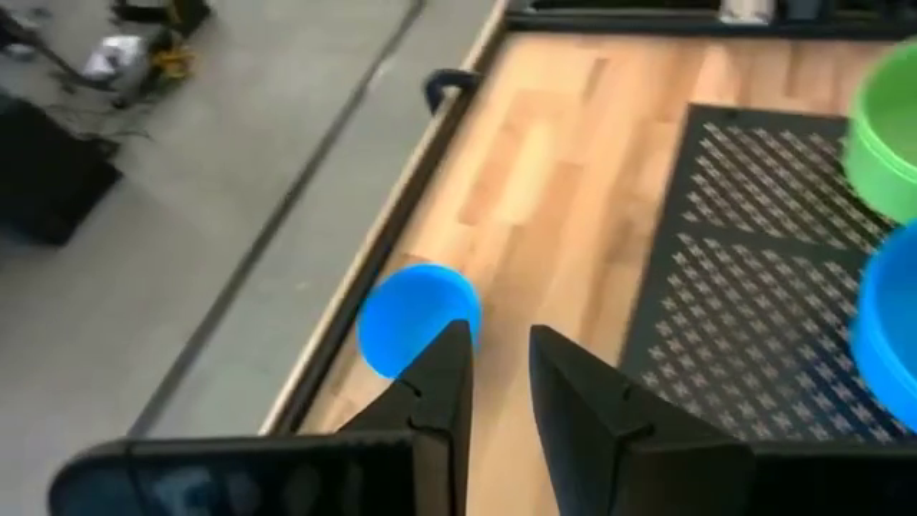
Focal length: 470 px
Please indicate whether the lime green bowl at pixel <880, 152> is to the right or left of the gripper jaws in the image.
right
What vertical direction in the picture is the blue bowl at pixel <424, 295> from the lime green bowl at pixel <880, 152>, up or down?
down
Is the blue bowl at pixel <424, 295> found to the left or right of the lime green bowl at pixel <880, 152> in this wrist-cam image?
left
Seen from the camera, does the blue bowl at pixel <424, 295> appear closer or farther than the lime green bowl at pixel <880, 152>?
farther
